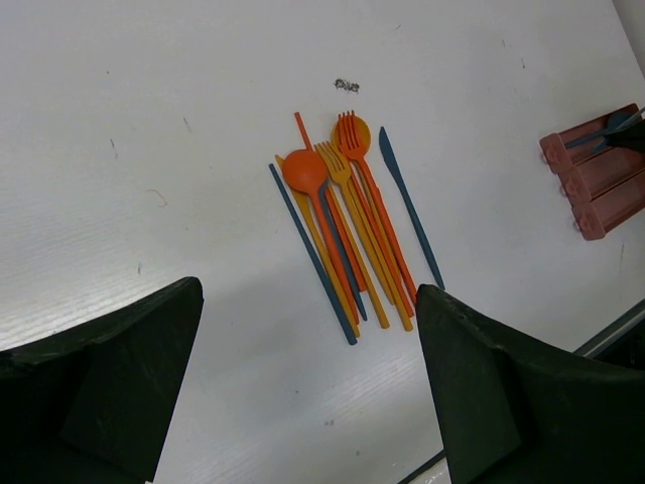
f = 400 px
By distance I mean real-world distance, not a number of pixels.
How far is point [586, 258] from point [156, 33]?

56.4 centimetres

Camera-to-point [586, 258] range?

51.8 centimetres

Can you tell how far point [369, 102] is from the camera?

43.0 centimetres

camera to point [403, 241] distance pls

41.6 centimetres

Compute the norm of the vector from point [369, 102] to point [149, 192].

24.6 centimetres

